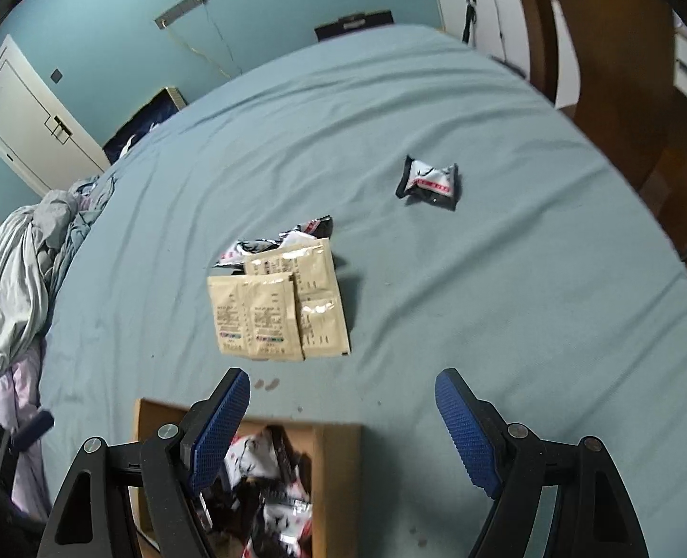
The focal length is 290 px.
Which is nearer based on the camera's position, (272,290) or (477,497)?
(477,497)

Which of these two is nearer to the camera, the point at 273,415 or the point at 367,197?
the point at 273,415

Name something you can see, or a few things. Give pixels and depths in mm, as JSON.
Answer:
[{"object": "box", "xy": [337, 485], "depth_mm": 135}]

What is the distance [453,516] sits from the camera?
141mm

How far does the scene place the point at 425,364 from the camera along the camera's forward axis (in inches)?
7.93

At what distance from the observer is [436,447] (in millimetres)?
171

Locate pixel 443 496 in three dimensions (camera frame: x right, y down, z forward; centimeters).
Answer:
(6.9, 14.8, 15.1)

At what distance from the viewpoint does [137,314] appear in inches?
12.89

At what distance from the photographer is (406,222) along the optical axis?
10.39 inches

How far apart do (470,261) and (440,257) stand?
26 millimetres

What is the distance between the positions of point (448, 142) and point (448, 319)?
21.6 centimetres

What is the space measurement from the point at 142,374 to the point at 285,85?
601 millimetres

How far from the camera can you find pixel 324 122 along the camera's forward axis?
0.391 m

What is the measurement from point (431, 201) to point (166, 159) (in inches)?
23.71

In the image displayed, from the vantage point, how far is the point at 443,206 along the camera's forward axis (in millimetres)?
257

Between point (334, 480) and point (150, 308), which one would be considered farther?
point (150, 308)

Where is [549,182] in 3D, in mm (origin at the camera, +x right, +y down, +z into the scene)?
(212, -103, 236)

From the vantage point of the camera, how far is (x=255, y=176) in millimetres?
375
